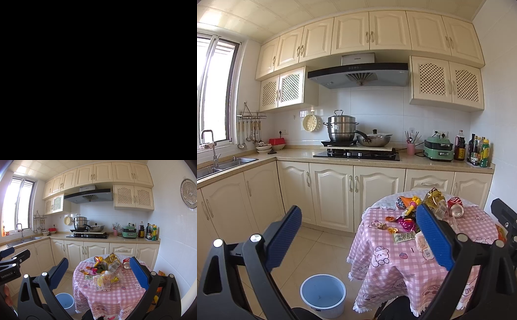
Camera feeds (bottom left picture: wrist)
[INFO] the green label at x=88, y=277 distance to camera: 42.0 centimetres.
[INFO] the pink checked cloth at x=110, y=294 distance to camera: 28.6 centimetres.
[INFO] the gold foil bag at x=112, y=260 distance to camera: 49.2 centimetres.
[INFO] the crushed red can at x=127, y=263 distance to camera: 49.6 centimetres.
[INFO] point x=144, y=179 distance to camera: 90.2 centimetres.
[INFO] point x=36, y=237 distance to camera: 127.1 centimetres.
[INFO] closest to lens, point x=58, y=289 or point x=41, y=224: Point x=58, y=289.
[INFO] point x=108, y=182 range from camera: 109.7 centimetres.
